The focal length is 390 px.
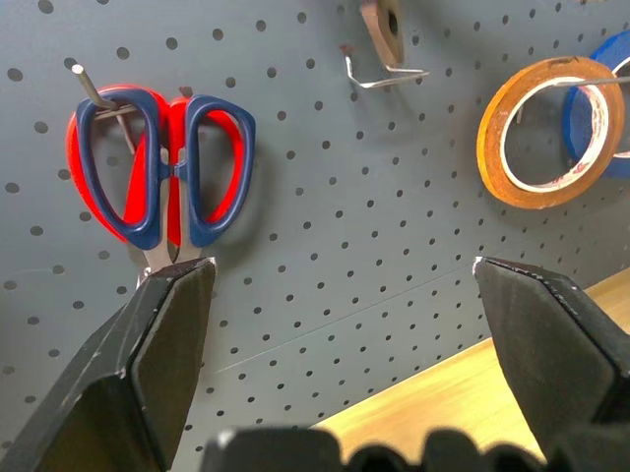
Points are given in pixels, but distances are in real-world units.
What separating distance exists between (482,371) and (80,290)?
0.325 m

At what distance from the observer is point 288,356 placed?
0.979ft

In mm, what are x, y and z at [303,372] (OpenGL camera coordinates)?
(-9, -107, -310)

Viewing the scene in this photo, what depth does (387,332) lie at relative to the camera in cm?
32.8

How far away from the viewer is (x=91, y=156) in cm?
18.8

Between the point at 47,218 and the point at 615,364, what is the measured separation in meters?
0.239

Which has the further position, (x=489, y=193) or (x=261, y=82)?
(x=489, y=193)

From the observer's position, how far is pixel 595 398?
0.064m

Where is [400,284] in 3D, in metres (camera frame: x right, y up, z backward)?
(0.068, -0.037, -0.313)

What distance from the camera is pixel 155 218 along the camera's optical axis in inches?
7.79

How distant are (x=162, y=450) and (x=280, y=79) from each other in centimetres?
20.0

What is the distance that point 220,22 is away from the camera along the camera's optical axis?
20.1 centimetres

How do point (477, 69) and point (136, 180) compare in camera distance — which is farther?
point (477, 69)

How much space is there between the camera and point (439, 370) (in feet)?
1.176

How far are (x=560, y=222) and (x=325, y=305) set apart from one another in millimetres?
235

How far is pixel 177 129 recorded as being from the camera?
194 millimetres

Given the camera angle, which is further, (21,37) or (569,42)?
(569,42)

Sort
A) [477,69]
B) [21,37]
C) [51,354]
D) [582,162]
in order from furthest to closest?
[582,162] > [477,69] > [51,354] > [21,37]

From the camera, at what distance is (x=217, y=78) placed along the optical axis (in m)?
0.210

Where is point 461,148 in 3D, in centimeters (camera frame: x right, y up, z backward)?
(10.7, 6.6, -28.4)

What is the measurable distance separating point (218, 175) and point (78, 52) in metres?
0.089

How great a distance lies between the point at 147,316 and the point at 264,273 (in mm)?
193

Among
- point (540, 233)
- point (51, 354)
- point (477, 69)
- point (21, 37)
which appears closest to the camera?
point (21, 37)
